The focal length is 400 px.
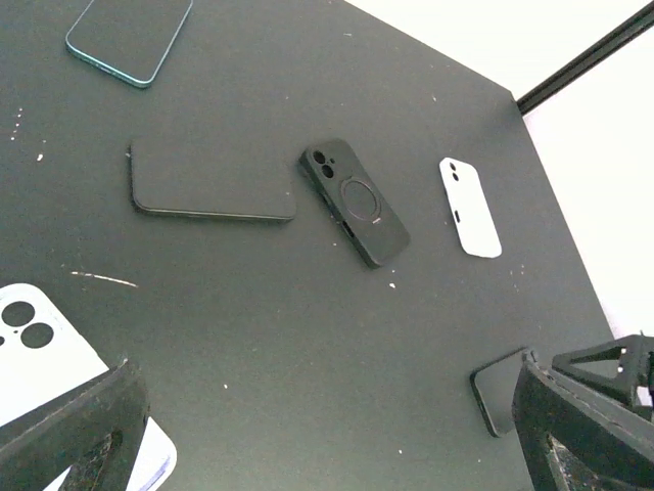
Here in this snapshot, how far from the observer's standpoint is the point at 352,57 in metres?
0.571

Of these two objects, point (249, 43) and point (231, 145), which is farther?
point (249, 43)

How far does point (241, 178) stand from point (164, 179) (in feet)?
0.230

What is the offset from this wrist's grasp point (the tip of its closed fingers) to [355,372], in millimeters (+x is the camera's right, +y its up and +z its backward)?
(24, -79, -268)

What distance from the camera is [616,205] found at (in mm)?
752

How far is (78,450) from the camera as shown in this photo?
71 mm

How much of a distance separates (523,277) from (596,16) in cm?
53.9

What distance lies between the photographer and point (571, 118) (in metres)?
0.835

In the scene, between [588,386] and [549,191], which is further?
[549,191]

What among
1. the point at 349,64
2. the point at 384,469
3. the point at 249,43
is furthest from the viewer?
the point at 349,64

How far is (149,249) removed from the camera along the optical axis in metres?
0.306

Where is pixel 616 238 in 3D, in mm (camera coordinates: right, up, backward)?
(542, 19, -746)

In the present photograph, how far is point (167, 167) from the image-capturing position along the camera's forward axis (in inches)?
13.29

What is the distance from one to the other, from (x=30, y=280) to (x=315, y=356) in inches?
8.49

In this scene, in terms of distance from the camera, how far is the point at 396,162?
531 millimetres

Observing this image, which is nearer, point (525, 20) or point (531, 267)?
point (531, 267)

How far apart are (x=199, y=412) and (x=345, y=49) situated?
507mm

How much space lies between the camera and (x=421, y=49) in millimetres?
710

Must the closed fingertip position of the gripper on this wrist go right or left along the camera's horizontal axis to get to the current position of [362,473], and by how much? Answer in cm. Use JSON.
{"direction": "right", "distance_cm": 2.8}

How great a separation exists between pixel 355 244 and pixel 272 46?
10.43 inches

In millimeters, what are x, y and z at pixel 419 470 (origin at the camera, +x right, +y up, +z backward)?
(83, -200, -362)

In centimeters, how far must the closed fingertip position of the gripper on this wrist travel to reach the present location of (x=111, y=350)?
22.5

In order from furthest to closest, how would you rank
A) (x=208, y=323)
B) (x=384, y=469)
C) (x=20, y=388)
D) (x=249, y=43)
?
1. (x=249, y=43)
2. (x=384, y=469)
3. (x=208, y=323)
4. (x=20, y=388)

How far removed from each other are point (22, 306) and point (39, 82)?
0.180 m

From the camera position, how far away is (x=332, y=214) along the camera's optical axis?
427 mm

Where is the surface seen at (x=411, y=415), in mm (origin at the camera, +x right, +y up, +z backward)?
(79, -158, -380)

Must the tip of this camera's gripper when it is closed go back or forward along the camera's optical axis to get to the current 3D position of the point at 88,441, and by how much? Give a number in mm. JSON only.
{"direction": "back", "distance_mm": 22}
